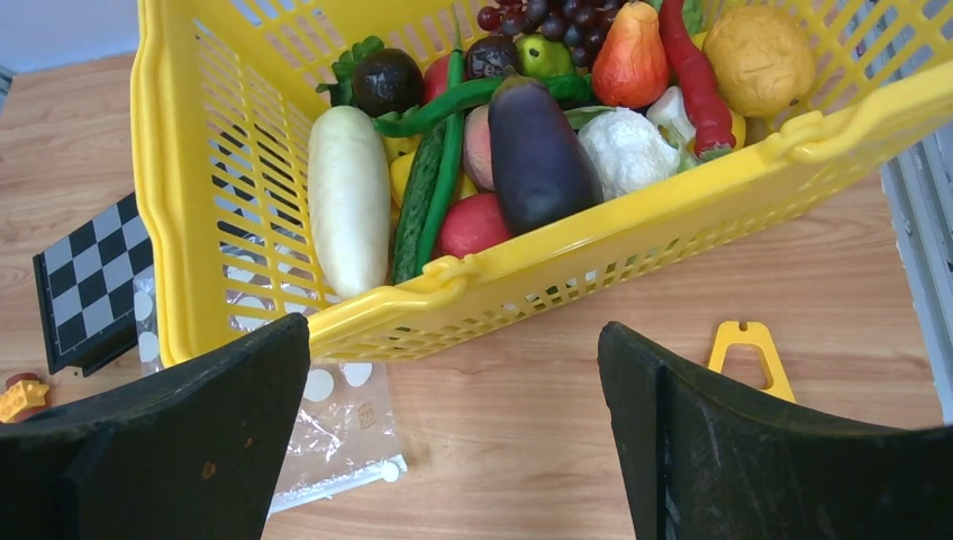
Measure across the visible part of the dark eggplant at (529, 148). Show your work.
True size ~ 5.9 cm
Edge pixels: (492, 163), (574, 132)
Size in pixels = sqrt((574 - 492)**2 + (163 - 132)**2) = 88 px
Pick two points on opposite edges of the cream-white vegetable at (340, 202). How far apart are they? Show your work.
True size ~ 6.1 cm
Edge pixels: (310, 204), (390, 199)
Size in pixels = sqrt((390 - 310)**2 + (204 - 199)**2) = 80 px
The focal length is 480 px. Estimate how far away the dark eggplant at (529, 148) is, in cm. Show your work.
Depth = focal length * true size / size in pixels = 480 * 5.9 / 88 = 32.2 cm
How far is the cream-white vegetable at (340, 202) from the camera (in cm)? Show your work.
Depth = focal length * true size / size in pixels = 480 * 6.1 / 80 = 36.6 cm
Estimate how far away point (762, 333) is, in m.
0.373
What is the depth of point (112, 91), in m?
0.685
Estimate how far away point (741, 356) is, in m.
0.382
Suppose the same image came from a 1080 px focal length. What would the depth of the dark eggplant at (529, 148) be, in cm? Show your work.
Depth = focal length * true size / size in pixels = 1080 * 5.9 / 88 = 72.4 cm
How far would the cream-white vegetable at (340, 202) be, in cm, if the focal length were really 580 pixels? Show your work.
Depth = focal length * true size / size in pixels = 580 * 6.1 / 80 = 44.2 cm
